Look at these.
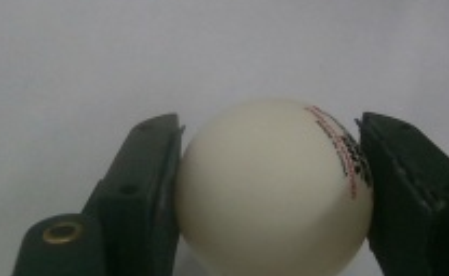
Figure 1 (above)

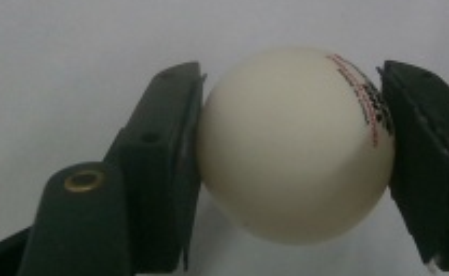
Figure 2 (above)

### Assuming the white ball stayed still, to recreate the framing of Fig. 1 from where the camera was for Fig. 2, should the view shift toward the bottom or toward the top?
toward the top

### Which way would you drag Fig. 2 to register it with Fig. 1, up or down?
down

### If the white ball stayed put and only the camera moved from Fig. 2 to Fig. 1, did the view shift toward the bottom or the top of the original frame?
the top

